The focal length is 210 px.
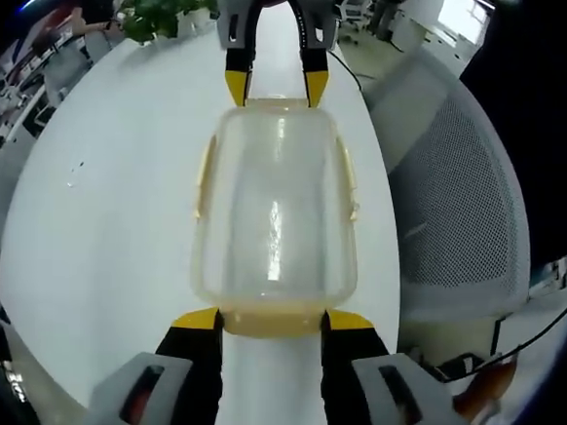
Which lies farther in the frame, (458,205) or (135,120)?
(135,120)

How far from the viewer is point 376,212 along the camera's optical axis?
0.260m

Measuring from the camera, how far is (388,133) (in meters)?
0.328

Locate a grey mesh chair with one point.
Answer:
(464,211)

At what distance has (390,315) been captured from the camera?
20.9cm

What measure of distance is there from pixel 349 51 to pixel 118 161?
274.7 centimetres

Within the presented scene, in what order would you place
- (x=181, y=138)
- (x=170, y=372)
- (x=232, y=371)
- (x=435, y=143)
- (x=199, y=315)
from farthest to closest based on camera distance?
1. (x=181, y=138)
2. (x=435, y=143)
3. (x=232, y=371)
4. (x=199, y=315)
5. (x=170, y=372)

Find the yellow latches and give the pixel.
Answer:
(206,176)

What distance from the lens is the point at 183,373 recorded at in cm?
4.7

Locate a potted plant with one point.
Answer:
(167, 11)

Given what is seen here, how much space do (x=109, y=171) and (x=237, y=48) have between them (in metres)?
0.315

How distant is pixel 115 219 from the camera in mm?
240

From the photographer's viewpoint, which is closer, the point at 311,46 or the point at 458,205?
the point at 311,46

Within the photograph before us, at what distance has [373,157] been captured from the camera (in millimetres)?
295

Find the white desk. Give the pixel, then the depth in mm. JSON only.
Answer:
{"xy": [112, 220], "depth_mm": 239}

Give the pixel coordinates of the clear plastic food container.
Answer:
[274,220]

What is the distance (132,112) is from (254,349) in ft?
1.651

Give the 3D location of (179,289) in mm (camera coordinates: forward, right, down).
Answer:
(213, -124, 92)

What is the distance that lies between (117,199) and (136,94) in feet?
1.025

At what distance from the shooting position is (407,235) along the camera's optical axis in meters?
0.266

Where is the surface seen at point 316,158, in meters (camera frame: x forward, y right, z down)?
(0.200, 0.033, -0.054)

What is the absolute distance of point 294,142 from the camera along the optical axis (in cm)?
19.9
